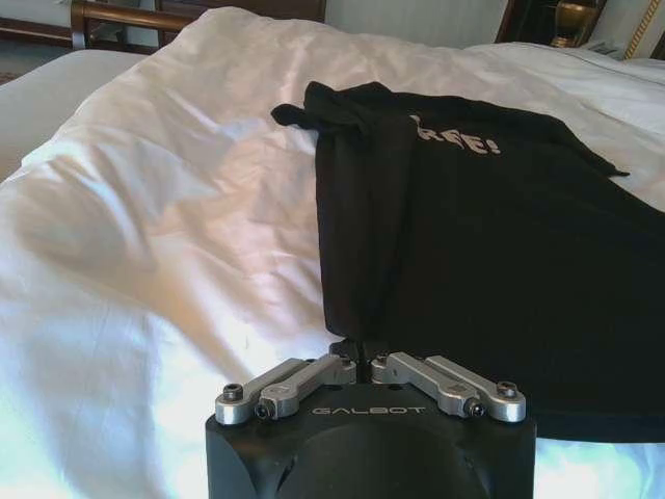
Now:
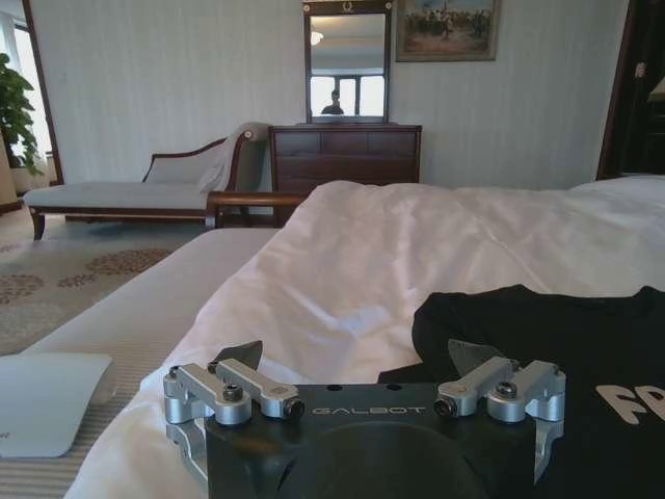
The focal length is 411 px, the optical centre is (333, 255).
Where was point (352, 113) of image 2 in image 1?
out of view
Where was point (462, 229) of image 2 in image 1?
[351, 68]
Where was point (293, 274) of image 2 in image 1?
[177, 83]
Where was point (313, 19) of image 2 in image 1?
out of view
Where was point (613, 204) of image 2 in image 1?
[490, 64]
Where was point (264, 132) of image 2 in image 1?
out of view
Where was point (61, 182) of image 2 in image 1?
out of view
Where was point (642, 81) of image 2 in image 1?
out of view
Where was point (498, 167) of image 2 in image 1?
[405, 22]
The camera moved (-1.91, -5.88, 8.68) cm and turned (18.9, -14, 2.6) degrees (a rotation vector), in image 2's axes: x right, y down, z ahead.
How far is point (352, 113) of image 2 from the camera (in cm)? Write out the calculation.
Same point in image 1: out of view, so can't triangulate
Estimated depth ≈ 348.9 cm
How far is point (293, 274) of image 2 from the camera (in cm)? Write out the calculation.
Same point in image 1: (177, 83)
Lens distortion: small
Without the rotation = (177, 83) rotated by (-18.9, 14, -2.6) degrees = (288, 237)
Shift in y = 237 - 274 = -37 px
Pixels from centre = 237 - 255 = -18 px
Depth = (focal length · move down - pixels from centre · move ahead) / shift = (411 · (-5.88) - (-18) · 8.68) / (-37) = (-2416.68 - (-156.24)) / (-37) = -2260.44 / (-37) = 61.1 cm
